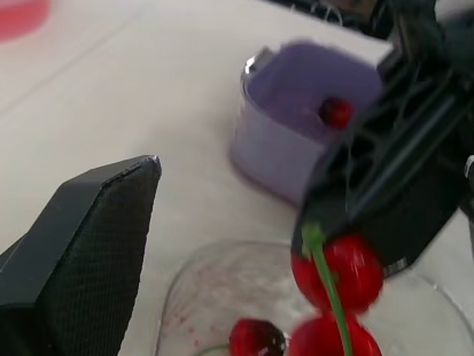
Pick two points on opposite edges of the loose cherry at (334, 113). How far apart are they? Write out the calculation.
True size ≈ 2.8 cm
Endpoints: (327, 125), (342, 100)
Size in the image = √((342 - 327)² + (125 - 100)²) = 29 px
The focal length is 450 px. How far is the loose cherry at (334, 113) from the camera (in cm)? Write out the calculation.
Distance = focal length · true size / size in the image = 450 · 2.8 / 29 = 43.4 cm
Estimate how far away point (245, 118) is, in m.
0.32
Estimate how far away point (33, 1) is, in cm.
44.0
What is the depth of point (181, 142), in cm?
37.5
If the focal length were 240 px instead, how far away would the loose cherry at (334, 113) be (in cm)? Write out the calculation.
Distance = focal length · true size / size in the image = 240 · 2.8 / 29 = 23.2 cm
